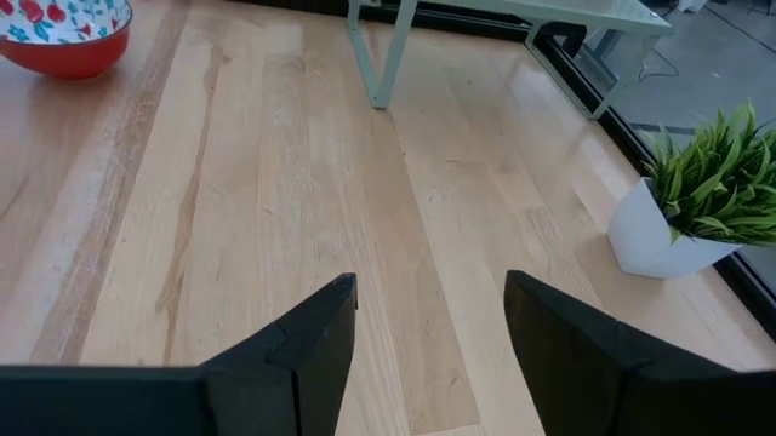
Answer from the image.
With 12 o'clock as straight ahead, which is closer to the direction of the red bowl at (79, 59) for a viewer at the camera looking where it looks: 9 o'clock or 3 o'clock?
9 o'clock
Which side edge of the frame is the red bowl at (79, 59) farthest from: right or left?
Right
